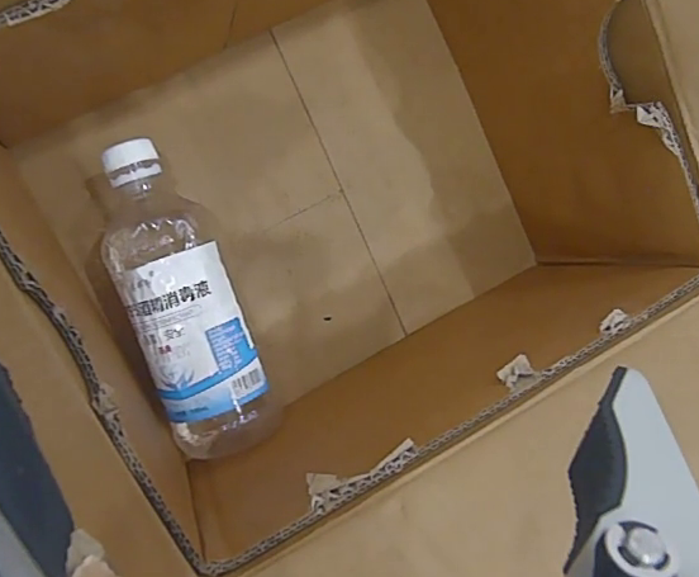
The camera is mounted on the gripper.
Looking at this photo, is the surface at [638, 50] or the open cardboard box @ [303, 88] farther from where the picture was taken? The open cardboard box @ [303, 88], I'd say.
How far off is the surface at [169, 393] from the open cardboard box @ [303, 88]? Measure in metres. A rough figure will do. About 0.22 m, straight-line.
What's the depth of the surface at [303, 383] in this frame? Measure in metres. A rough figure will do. That's 0.41 m.
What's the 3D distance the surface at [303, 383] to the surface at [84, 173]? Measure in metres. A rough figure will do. Close to 0.19 m.
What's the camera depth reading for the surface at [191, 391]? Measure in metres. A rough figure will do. Depth: 0.33 m.
